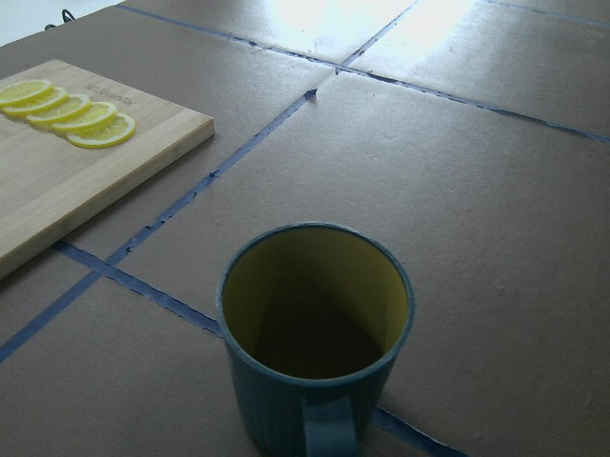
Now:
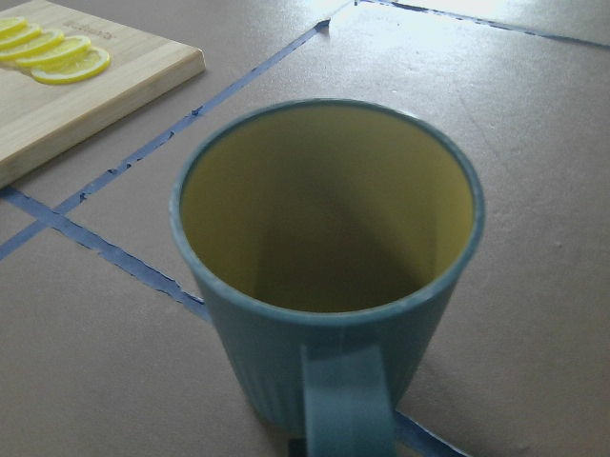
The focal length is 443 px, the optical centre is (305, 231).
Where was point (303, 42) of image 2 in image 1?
[296, 109]
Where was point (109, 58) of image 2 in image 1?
[134, 125]
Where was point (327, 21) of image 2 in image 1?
[314, 90]
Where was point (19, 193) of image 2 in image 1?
[72, 247]
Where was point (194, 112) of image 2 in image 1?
[211, 174]
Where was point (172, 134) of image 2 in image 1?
[195, 194]
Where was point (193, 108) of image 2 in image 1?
[209, 170]
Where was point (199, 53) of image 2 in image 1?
[211, 121]
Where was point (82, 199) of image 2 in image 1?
[128, 252]
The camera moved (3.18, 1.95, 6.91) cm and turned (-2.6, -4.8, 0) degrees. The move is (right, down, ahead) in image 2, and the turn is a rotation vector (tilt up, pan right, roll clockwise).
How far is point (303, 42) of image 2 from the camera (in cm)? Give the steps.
Match in image 1: (296, 109)
Lens distortion: small
With the camera's turn undone = (296, 109) rotated by (2.6, 4.8, 0) degrees = (333, 87)
Parallax in y = 87 - 42 = 45 px
Pixels from centre = 87 - 231 = -144 px
Depth = (focal length · move down - pixels from centre · move ahead) / parallax = (443 · 1.95 - (-144) · 6.91) / 45 = (863.85 - (-995.04)) / 45 = 1858.89 / 45 = 41.3 cm
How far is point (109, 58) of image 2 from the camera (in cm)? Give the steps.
Match in image 1: (134, 125)
Lens distortion: small
With the camera's turn undone = (134, 125) rotated by (2.6, 4.8, 0) degrees = (174, 107)
Parallax in x = 174 - 109 = 65 px
Pixels from centre = 174 - 305 = -131 px
Depth = (focal length · move right - pixels from centre · move ahead) / parallax = (443 · 3.18 - (-131) · 6.91) / 65 = (1408.74 - (-905.21)) / 65 = 2313.95 / 65 = 35.6 cm
